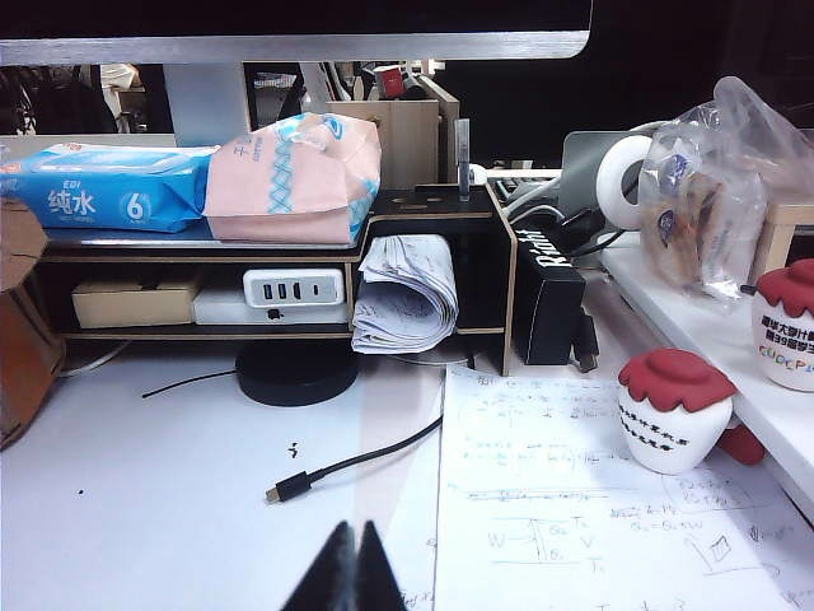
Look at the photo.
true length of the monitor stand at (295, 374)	9.4 cm
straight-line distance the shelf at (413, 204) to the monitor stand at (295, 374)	20.5 cm
